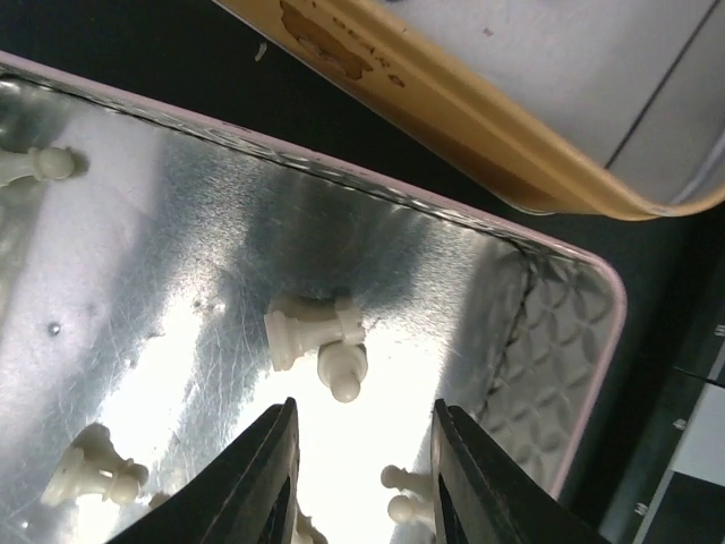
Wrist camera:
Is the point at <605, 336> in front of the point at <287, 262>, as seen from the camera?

yes

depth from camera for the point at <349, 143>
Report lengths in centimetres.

13.5 cm

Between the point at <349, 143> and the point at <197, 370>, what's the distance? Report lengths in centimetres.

8.4 cm

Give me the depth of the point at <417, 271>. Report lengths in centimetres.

14.1 cm

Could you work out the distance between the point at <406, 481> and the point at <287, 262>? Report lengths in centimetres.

8.3 cm

